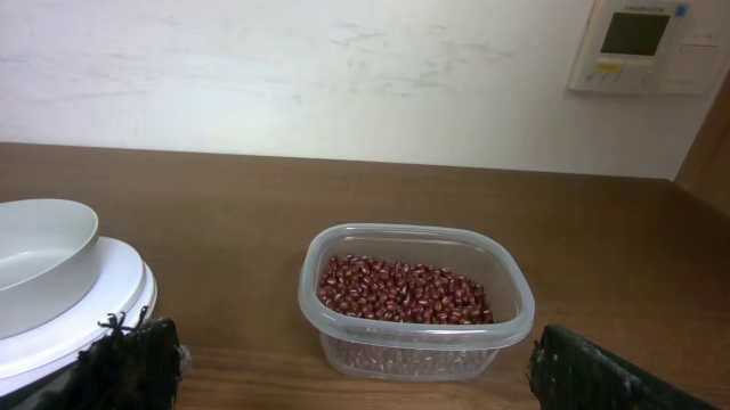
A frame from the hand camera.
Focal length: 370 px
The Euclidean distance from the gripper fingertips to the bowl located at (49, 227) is 327 mm.
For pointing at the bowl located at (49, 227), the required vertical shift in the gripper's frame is down.
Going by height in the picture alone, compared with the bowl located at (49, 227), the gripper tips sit lower.
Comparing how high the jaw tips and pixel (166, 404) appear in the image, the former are higher.
